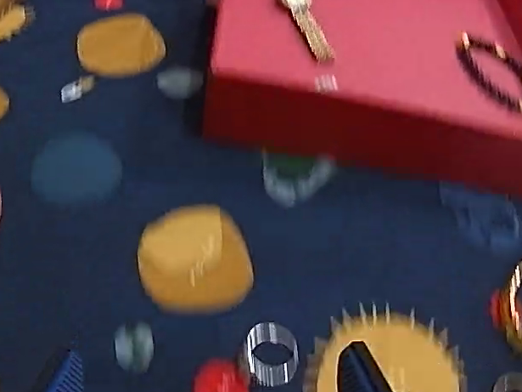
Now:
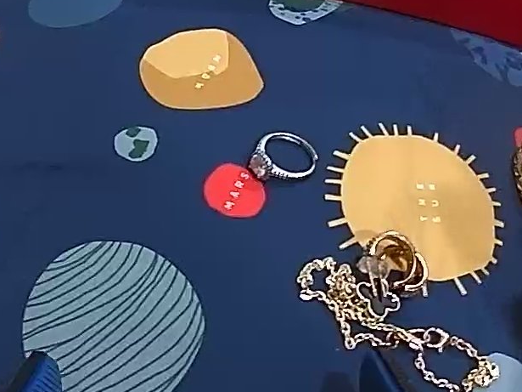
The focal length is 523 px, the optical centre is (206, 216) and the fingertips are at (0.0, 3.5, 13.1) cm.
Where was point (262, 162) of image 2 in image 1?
[248, 359]
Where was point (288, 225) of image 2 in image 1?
out of view
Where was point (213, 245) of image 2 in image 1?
out of view
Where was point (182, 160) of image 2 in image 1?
[175, 366]
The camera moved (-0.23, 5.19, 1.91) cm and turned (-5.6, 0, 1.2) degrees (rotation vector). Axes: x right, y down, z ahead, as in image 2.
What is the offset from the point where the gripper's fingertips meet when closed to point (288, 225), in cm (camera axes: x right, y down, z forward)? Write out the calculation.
In image 1: out of view, so can't triangulate
Depth: about 15.6 cm
Right of the camera = (x - centre x) * depth / focal length = (288 - 206) * 15.6 / 523 = 2.4 cm
Down from the camera = (y - centre y) * depth / focal length = (225 - 216) * 15.6 / 523 = 0.3 cm
From the fingertips = (right, down, depth) - fingertips = (2.4, 0.3, 15.6) - (0.0, 3.5, 13.1) = (2.4, -3.2, 2.5) cm
Between the fingers? no
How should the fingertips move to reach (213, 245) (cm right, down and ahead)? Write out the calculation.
In image 1: out of view, so can't triangulate
Depth: about 14.9 cm
Right of the camera = (x - centre x) * depth / focal length = (213 - 206) * 14.9 / 523 = 0.2 cm
Down from the camera = (y - centre y) * depth / focal length = (245 - 216) * 14.9 / 523 = 0.8 cm
From the fingertips = (right, down, depth) - fingertips = (0.2, 0.8, 14.9) - (0.0, 3.5, 13.1) = (0.2, -2.7, 1.8) cm
Between the fingers? no
